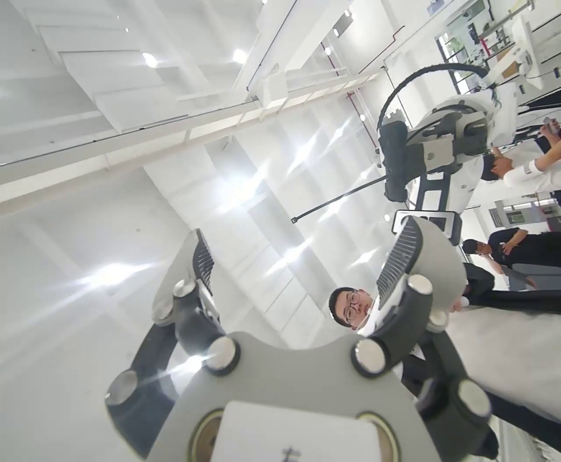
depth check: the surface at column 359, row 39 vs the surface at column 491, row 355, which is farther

The surface at column 359, row 39 is deeper.

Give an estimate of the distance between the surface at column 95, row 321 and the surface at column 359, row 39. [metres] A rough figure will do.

Estimated: 9.9 m.

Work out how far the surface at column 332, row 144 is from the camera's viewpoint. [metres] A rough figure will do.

It's 6.7 m away.

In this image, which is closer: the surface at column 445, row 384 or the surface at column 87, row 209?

The surface at column 445, row 384, by the look of it.

